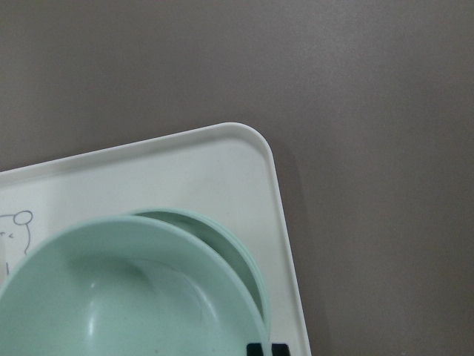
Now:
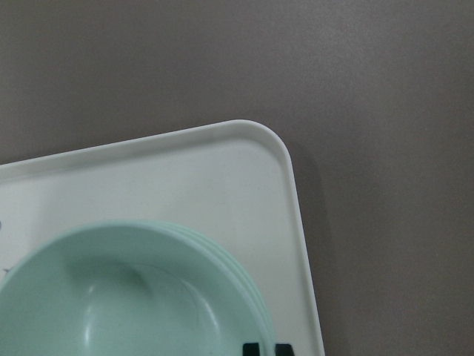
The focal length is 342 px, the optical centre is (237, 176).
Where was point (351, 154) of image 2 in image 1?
[323, 149]
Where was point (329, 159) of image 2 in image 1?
[304, 153]
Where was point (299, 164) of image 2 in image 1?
[280, 158]
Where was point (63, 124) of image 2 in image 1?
[81, 129]
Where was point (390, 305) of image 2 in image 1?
[356, 271]
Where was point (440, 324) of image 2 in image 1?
[396, 285]
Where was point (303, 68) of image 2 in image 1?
[282, 77]
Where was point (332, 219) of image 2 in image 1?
[308, 202]
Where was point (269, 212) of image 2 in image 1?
[256, 198]
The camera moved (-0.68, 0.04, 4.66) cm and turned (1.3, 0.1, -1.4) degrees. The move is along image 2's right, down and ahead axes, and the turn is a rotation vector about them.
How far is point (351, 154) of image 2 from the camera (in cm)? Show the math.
Same point in image 1: (323, 149)
Lens distortion: small
With the camera's turn undone = (323, 149) rotated by (-1.3, -0.1, 1.4) degrees = (323, 159)
Shift in x = 323 - 351 = -28 px
Pixels from centre = 323 - 237 = 86 px
Depth = (focal length · move right - pixels from centre · move ahead) / shift = (342 · (-0.68) - 86 · 4.66) / (-28) = (-232.56 - 400.76) / (-28) = -633.32 / (-28) = 22.6 cm
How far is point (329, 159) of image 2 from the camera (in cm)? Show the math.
Same point in image 1: (304, 153)
Lens distortion: small
With the camera's turn undone = (304, 153) rotated by (-1.3, -0.1, 1.4) degrees = (304, 162)
Shift in x = 304 - 329 = -25 px
Pixels from centre = 304 - 237 = 67 px
Depth = (focal length · move right - pixels from centre · move ahead) / shift = (342 · (-0.68) - 67 · 4.66) / (-25) = (-232.56 - 312.22) / (-25) = -544.78 / (-25) = 21.8 cm
